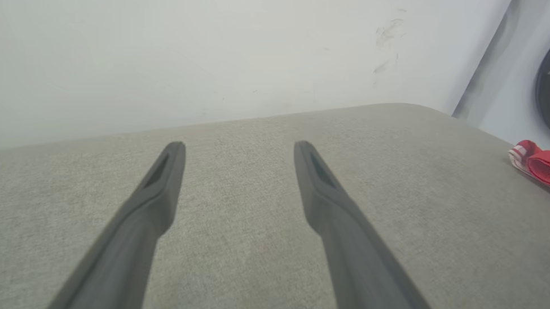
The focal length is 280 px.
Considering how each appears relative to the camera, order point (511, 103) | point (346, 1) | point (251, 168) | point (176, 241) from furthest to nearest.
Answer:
point (511, 103) → point (346, 1) → point (251, 168) → point (176, 241)

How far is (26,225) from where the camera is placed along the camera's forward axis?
19.0 centimetres

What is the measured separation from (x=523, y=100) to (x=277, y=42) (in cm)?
82.9

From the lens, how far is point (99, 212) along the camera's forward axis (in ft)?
0.694

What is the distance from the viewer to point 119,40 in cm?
38.9

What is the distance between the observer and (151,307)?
0.536ft

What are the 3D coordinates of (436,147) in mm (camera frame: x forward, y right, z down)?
(402, 221, -11)

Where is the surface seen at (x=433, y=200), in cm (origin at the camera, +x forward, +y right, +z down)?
(29.7, 15.8, 4.5)

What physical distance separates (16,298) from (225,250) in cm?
12.8

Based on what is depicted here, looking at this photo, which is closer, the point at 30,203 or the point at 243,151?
the point at 30,203

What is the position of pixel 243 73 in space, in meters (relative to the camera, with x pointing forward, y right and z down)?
(0.528, -0.062, -0.160)

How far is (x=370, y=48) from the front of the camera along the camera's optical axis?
663mm

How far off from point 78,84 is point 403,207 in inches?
18.30

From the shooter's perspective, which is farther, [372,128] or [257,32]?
[257,32]

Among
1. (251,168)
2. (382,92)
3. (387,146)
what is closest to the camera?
(251,168)

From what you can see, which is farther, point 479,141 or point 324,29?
point 324,29

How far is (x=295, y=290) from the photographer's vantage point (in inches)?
7.54

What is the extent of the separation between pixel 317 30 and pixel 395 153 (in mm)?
327

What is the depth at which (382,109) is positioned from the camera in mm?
493

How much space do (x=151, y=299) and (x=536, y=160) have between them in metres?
0.462

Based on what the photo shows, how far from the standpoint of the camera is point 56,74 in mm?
369

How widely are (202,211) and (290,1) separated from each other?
0.438m

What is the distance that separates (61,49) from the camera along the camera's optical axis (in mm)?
356
